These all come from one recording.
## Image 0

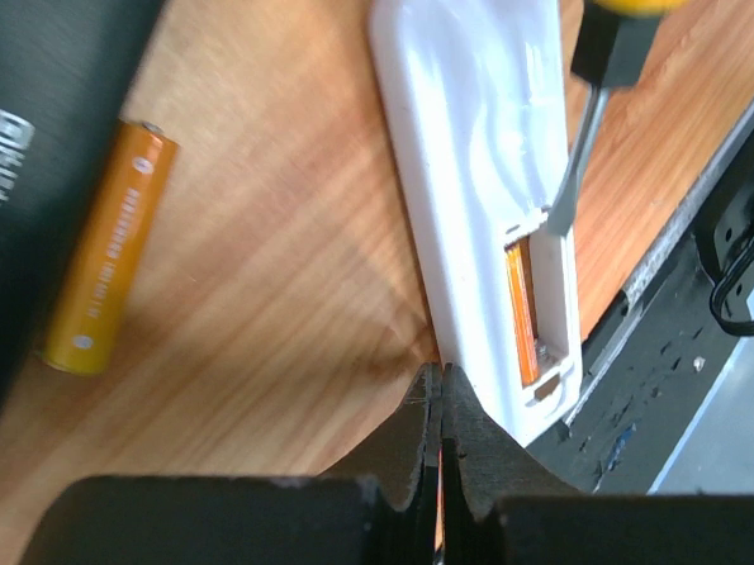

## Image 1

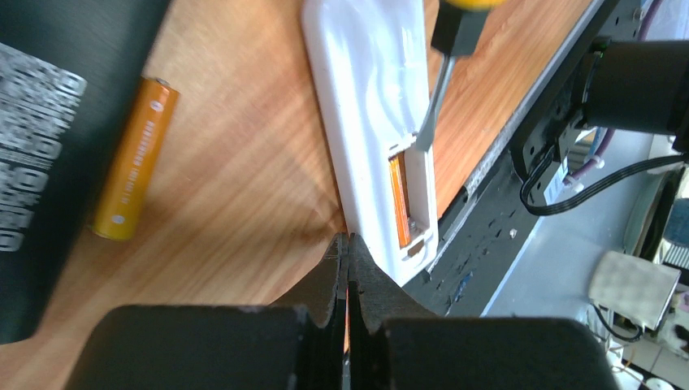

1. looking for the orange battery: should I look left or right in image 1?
Left
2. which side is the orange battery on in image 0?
Left
